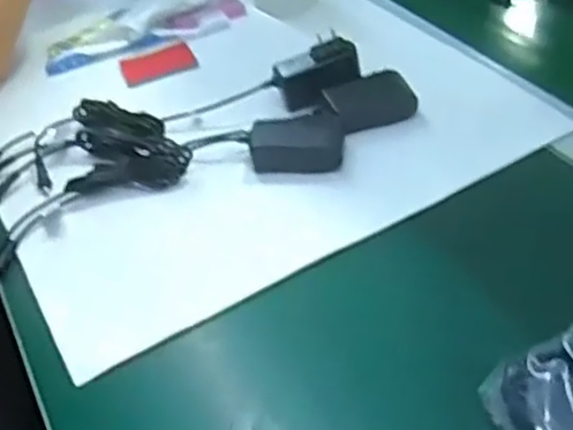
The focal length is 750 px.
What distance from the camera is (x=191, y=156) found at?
60.0cm

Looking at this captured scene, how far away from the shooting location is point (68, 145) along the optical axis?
64.9cm

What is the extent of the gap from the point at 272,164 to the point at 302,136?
0.03 m

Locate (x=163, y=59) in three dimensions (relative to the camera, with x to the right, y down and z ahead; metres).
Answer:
(-0.122, -0.155, 0.760)

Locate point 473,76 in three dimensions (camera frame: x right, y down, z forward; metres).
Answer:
(0.164, -0.122, 0.652)

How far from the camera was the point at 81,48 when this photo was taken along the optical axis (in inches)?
31.11

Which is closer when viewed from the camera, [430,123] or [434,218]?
[434,218]

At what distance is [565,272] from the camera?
50.8cm

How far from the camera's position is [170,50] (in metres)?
0.77

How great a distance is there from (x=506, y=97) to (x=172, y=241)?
0.989 ft

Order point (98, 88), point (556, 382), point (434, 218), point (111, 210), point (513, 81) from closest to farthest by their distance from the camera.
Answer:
point (556, 382) < point (434, 218) < point (111, 210) < point (513, 81) < point (98, 88)

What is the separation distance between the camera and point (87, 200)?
0.59 meters

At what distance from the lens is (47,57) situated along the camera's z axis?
31.32 inches

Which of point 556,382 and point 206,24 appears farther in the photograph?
point 206,24

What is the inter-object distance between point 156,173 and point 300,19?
0.924 feet

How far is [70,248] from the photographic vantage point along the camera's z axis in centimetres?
57.7

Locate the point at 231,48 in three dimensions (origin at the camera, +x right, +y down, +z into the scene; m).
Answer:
(-0.055, -0.167, 0.762)

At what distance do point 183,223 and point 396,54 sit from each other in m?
0.26

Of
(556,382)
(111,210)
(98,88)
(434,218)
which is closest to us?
(556,382)

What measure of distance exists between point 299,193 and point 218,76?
0.19 metres

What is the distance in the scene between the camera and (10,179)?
62.6 cm

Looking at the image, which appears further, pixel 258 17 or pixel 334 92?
pixel 258 17

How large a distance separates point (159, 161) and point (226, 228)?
0.07 meters
